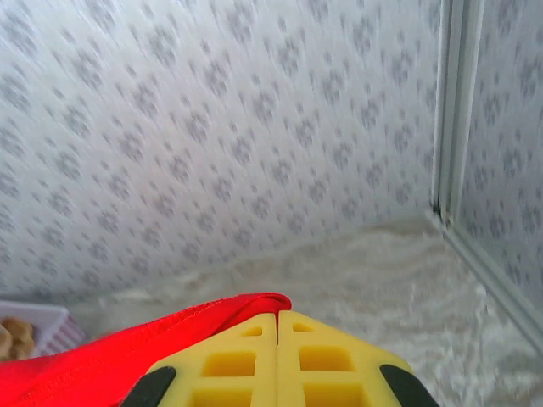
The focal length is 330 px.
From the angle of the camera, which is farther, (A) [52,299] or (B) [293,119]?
(A) [52,299]

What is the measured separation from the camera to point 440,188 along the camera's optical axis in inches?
26.44

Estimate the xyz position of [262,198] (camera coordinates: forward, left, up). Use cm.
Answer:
(64.8, 2.0, 1.0)

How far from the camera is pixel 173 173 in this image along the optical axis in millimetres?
592

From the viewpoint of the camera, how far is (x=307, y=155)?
60.5cm

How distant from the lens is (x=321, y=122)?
571 mm

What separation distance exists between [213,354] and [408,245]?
2.009 feet

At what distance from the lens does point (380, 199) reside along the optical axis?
686mm

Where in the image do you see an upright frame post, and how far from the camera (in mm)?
[454,110], 560 mm

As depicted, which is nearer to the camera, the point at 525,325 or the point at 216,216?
the point at 525,325

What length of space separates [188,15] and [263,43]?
11.0cm

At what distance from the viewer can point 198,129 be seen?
1.805 ft

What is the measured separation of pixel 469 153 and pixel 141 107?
1.849 feet

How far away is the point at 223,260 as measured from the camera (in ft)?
2.364

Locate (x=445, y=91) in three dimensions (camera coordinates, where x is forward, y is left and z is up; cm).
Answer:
(55.2, -29.0, 18.8)

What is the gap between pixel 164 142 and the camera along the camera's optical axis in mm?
557

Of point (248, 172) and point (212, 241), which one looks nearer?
point (248, 172)

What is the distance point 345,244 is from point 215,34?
17.27 inches
